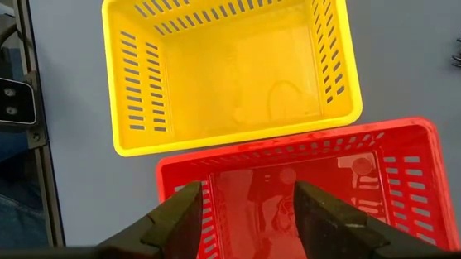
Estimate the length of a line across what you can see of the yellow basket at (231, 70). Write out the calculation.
Physical span ≈ 15.2 cm
Edge pixels: (109, 79), (353, 57)
Span in the image = √((353 - 109)² + (79 - 57)²) = 245 px
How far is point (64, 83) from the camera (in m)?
0.283
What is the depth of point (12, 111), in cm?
24.9
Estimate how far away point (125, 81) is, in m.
0.192
